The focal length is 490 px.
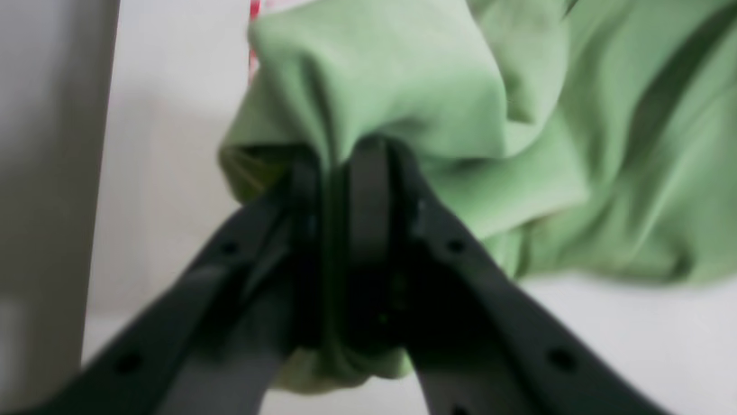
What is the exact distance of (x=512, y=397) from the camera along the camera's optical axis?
0.064 m

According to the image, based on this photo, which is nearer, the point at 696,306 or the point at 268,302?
the point at 268,302

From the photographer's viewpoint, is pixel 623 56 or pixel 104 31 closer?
pixel 623 56

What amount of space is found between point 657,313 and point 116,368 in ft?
0.983

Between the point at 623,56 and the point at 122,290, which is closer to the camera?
the point at 623,56

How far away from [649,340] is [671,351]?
0.039 feet

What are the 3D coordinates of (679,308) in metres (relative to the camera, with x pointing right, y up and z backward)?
(0.175, -0.056, -0.282)

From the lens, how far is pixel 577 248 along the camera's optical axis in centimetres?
27.8

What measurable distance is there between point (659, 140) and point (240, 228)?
0.259 m

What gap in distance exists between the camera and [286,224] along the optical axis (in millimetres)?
95

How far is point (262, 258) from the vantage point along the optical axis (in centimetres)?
8.5

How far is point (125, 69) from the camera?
470 mm

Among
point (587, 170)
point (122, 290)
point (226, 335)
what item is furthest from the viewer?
point (122, 290)

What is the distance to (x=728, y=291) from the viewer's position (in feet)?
0.909

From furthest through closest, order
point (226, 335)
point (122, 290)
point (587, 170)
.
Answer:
point (122, 290), point (587, 170), point (226, 335)

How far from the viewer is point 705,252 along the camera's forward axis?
271 millimetres

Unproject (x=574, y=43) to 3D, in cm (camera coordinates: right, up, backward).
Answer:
(12.2, 9.7, -29.4)

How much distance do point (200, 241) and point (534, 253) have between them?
25.6 cm

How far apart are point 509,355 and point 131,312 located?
15.66 inches

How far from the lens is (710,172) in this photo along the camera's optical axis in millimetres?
268

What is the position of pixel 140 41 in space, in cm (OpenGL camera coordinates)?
(-22.6, 16.5, -47.2)

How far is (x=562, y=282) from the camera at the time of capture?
298 millimetres

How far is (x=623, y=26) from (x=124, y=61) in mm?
432
